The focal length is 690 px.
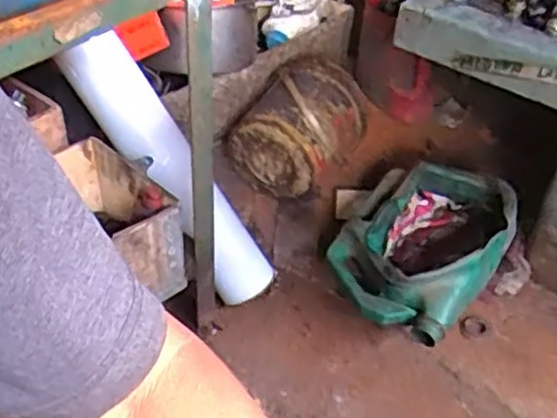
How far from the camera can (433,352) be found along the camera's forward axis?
1.034 m

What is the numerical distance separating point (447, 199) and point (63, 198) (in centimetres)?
96.7

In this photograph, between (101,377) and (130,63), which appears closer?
(101,377)

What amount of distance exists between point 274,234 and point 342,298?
6.64 inches

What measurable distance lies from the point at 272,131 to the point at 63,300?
36.69 inches

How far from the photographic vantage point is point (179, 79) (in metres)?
1.206

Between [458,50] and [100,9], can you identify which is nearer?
[458,50]

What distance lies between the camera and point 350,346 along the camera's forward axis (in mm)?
1086

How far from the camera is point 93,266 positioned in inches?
11.21

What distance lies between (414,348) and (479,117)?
0.584 metres

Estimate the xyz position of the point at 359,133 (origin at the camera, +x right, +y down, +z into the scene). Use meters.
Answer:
(0.140, -0.133, 1.236)

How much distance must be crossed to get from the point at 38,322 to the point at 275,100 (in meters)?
0.979

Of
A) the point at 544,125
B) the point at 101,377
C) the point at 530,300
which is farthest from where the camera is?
the point at 544,125

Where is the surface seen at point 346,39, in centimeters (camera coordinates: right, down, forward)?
(14.7, -37.2, 154.9)

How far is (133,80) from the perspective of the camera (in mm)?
1004

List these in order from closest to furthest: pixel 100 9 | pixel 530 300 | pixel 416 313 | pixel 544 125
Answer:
pixel 100 9 → pixel 416 313 → pixel 530 300 → pixel 544 125

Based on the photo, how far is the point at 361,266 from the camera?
1.074 m

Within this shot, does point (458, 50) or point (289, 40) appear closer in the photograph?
point (458, 50)

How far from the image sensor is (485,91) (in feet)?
4.618

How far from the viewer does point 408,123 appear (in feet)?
5.004

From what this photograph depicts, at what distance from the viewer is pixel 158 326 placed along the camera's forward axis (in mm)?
306

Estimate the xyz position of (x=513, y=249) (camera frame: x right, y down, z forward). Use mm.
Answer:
(371, 65, 1148)

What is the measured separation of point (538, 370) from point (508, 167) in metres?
0.496
